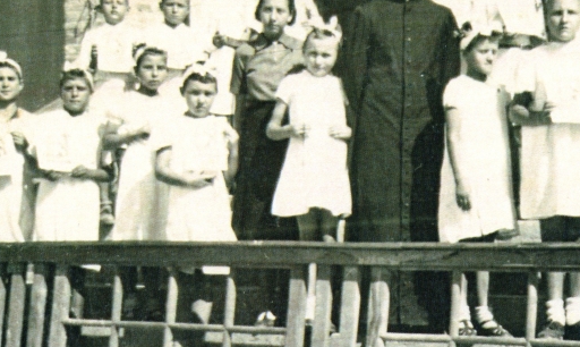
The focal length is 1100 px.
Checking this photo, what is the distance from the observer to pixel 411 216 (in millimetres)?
5428

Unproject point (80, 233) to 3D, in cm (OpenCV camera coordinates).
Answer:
(-116, 33, 619)

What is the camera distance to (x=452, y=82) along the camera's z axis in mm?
5331

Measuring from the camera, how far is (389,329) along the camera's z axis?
5.42 meters

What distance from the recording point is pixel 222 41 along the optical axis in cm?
688

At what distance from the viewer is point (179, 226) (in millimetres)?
5757

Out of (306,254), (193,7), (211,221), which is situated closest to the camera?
(306,254)

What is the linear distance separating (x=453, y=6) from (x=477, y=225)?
5.19 feet

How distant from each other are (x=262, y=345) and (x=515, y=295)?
4.23ft

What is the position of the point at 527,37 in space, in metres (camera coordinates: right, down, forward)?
(1.30, -0.74, 5.97)

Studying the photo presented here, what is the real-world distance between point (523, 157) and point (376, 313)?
1.08 meters

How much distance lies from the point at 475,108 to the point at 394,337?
50.2 inches

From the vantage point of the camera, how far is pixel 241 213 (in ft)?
19.6

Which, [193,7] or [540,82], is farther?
[193,7]

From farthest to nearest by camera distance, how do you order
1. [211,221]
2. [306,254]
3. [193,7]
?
[193,7]
[211,221]
[306,254]

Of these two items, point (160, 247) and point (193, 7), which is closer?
point (160, 247)

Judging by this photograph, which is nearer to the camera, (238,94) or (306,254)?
(306,254)

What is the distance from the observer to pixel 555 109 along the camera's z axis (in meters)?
4.97

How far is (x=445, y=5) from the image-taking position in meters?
6.13

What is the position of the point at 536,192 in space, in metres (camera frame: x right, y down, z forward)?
(1.13, 0.09, 4.98)

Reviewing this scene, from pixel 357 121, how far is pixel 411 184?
0.43 meters

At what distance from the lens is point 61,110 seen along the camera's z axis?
6435 mm

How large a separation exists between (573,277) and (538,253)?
0.57m
